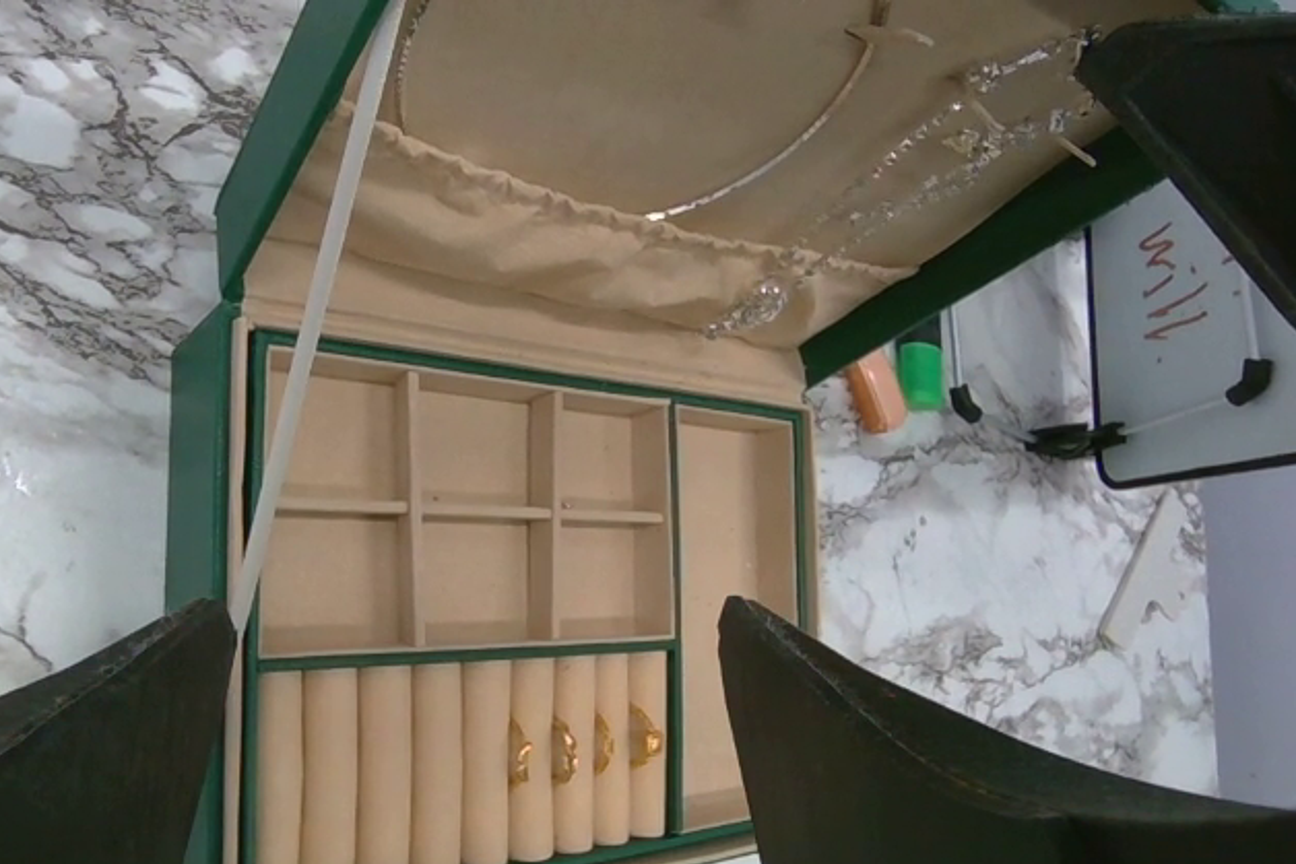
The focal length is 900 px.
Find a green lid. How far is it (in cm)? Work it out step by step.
Position in the image: (911, 372)
Edges: (921, 343), (921, 409)
Size in the image = 409 - 343 = 66 px
Physical size ≈ 3.6 cm
Depth = focal length * physical size / size in the image = 900 * 3.6 / 66 = 49.1 cm
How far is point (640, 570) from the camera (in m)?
0.311
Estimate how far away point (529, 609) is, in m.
0.290
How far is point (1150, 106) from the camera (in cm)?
19.7
